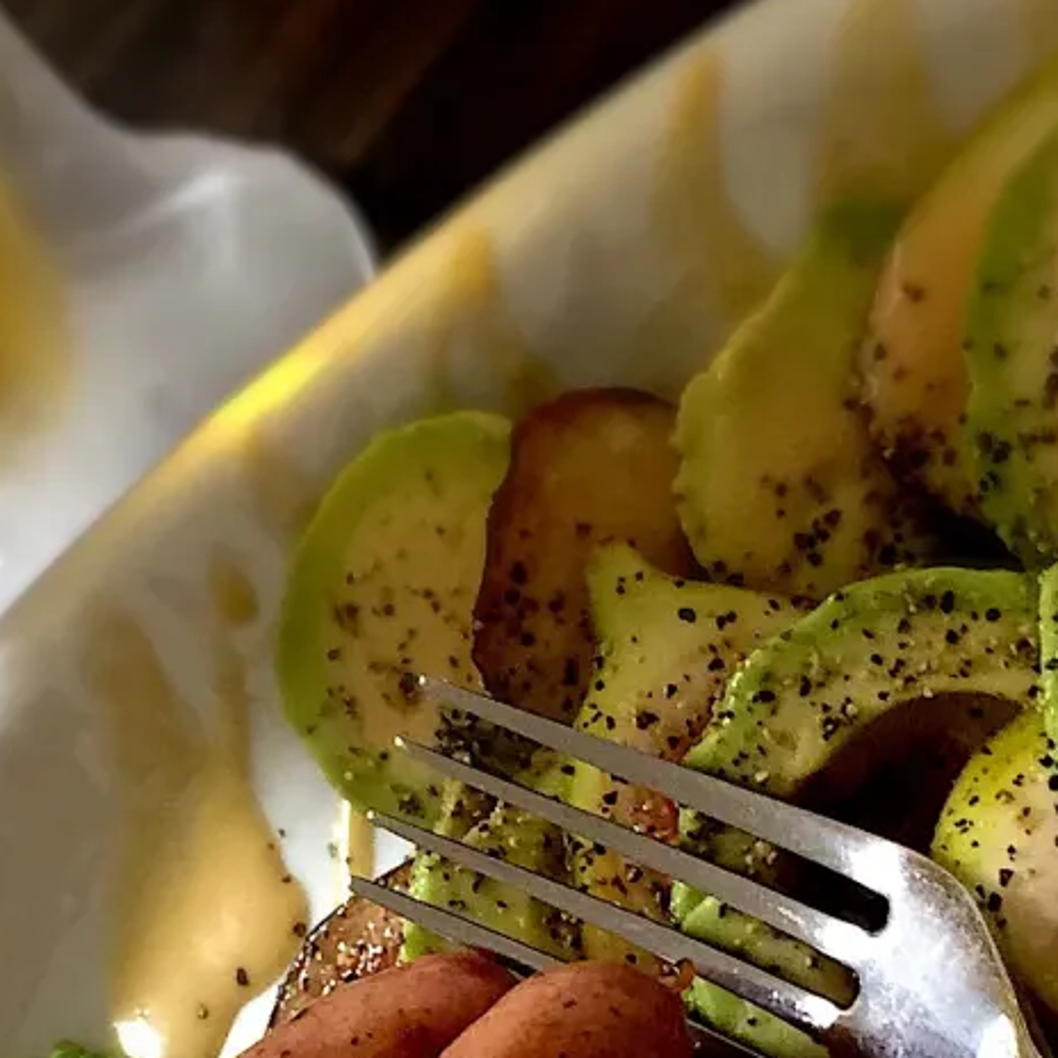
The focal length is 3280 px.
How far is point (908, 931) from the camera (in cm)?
28.4
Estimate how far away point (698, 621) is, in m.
0.316
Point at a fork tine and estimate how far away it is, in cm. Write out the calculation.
Pixel: (694, 792)
Endpoints: (425, 682), (894, 869)
Apparent size = √((894 − 425)² + (869 − 682)²) = 505 px
True size ≈ 4.5 cm
Depth = focal length × true size ÷ apparent size = 3280 × 4.5 ÷ 505 = 29.2 cm
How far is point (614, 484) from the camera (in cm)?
33.3
